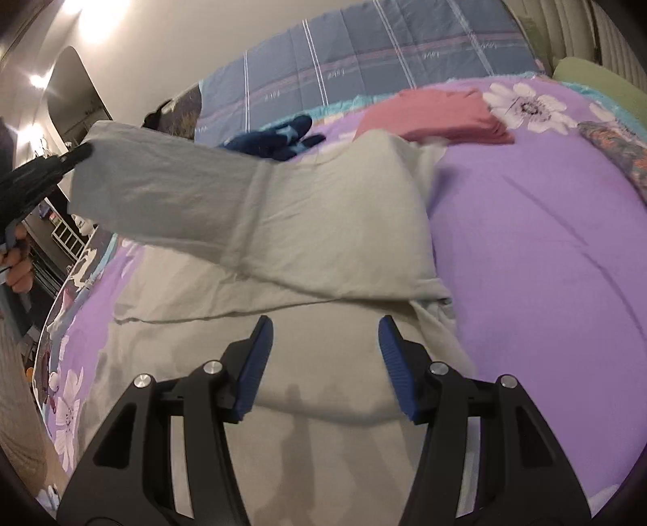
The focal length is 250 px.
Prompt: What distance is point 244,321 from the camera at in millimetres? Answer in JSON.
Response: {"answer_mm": 188}

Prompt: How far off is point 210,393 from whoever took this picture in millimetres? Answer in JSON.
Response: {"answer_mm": 63}

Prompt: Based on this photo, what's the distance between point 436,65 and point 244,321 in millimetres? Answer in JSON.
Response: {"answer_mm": 956}

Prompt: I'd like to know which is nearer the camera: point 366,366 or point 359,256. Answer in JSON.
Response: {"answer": "point 366,366"}

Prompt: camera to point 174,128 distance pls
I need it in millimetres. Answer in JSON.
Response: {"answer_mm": 1030}

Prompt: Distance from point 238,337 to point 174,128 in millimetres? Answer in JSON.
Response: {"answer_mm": 1358}

